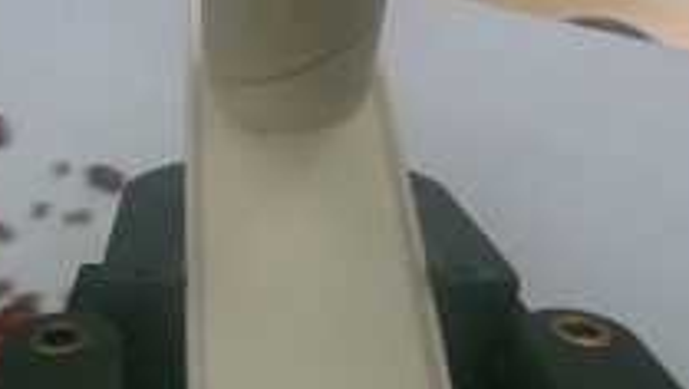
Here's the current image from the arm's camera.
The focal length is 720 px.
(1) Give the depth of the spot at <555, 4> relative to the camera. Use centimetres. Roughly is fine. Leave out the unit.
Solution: 37
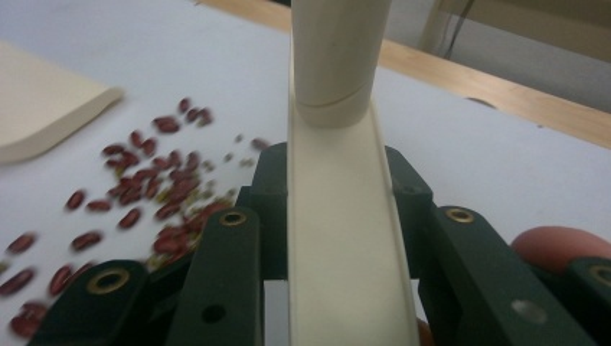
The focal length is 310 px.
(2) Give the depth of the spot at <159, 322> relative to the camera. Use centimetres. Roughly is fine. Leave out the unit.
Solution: 6
